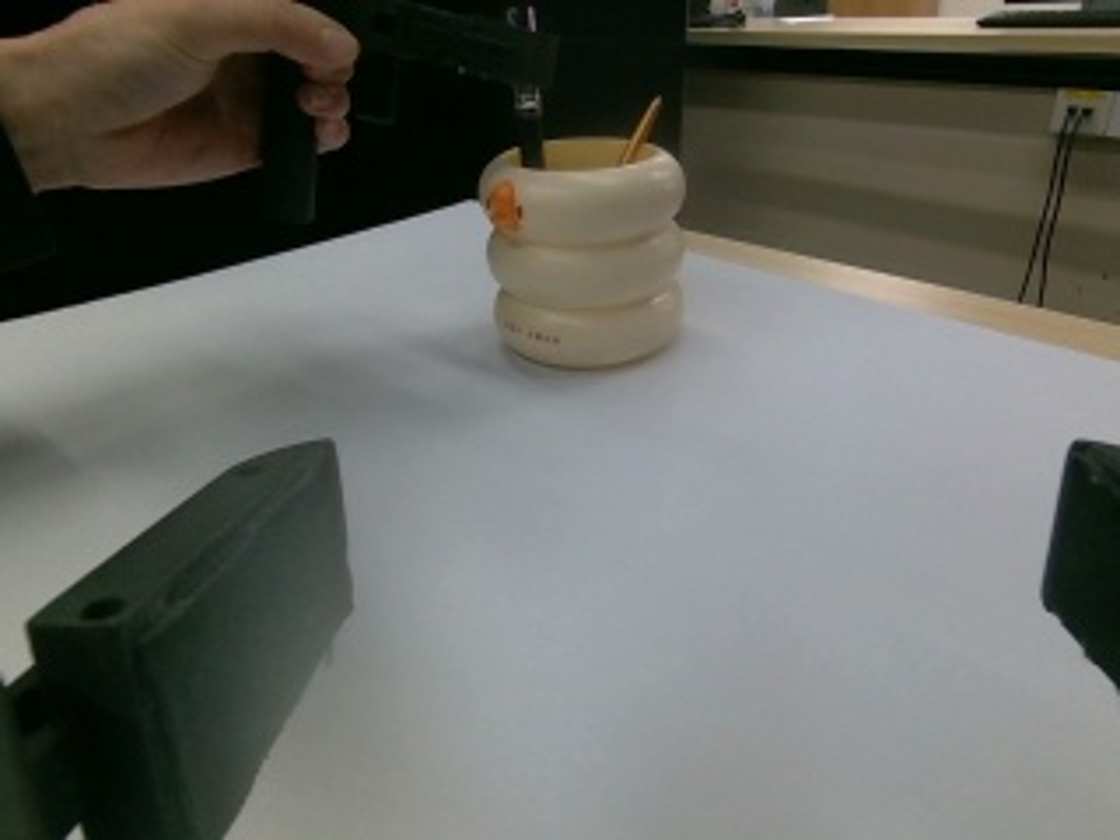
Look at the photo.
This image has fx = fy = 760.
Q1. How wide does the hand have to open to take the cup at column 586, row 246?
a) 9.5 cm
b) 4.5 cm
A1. a) 9.5 cm

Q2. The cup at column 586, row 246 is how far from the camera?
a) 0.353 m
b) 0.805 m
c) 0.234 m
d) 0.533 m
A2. a) 0.353 m

